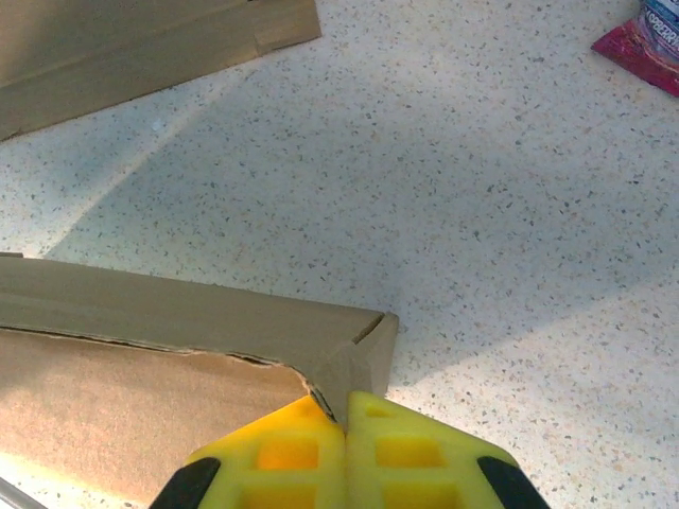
Prompt: Would the cardboard @ (76, 57) be right of centre in a horizontally flipped copy of this image?
Response: yes

Prompt: Pulling the cardboard @ (76, 57) to centre it in the picture: is the trailing edge its left or right side?
Response: left

